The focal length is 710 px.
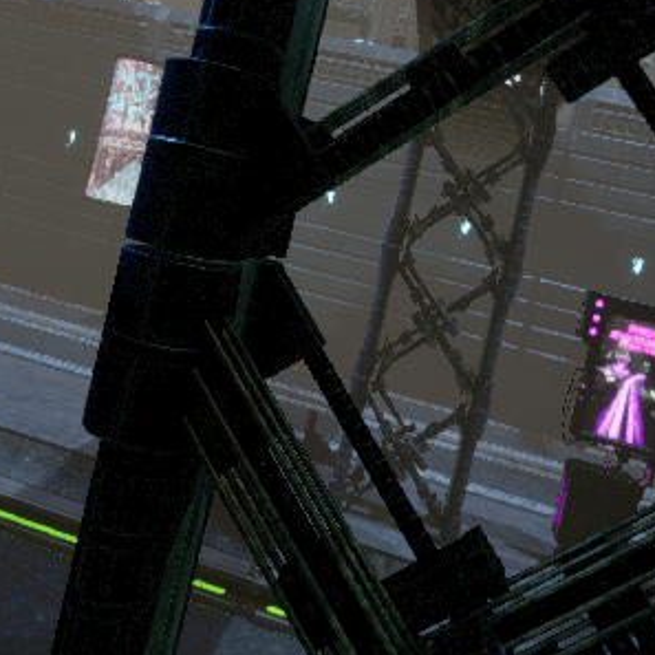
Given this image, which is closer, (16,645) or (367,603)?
(367,603)

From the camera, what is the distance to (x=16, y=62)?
3062cm

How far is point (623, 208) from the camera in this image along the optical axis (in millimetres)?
27529

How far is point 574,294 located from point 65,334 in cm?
1947

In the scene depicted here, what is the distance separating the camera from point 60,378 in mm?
20759

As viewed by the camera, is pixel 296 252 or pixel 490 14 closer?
pixel 490 14

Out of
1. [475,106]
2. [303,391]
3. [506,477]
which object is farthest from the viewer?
[303,391]

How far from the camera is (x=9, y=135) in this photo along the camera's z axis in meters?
31.1

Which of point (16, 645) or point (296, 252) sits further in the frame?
point (296, 252)

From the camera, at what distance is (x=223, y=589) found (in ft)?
45.9

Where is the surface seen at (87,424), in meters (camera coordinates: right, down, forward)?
(-0.82, 0.31, 2.43)

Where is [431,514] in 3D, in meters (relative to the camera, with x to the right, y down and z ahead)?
(2.22, 3.92, 16.39)

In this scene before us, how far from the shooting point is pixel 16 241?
31.6m

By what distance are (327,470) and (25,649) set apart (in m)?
8.94

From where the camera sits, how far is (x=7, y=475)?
1581 cm

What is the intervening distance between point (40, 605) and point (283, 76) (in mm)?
12296

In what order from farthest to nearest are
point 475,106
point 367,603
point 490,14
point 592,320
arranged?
point 475,106, point 592,320, point 490,14, point 367,603

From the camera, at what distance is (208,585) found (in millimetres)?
14009

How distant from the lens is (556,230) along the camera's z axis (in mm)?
28189

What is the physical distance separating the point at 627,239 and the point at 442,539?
1686cm

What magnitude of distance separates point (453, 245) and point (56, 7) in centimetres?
2104

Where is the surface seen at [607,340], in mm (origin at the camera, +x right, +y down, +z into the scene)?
(6183, 161, 16238)

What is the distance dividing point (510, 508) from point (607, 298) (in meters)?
6.67
